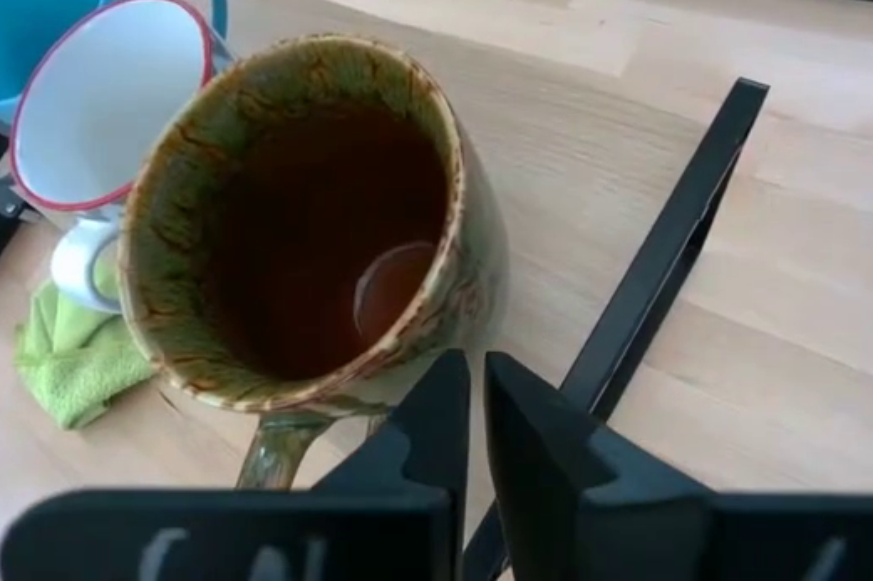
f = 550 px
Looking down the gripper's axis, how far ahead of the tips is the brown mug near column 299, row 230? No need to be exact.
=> approx. 98 millimetres
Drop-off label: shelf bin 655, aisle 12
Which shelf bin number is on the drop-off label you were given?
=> The label gives shelf bin 655.
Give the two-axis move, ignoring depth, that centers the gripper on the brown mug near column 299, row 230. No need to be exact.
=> left by 59 millimetres, then up by 2 millimetres
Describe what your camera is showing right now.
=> A glazed green-and-brown mug holding dark liquid sits on a light wooden surface beside a white mug with a red rim, a green cloth and a long black bar, with black gripper fingers in the foreground.
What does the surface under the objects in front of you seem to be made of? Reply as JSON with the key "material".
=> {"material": "wood"}
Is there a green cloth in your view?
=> Yes, there is.
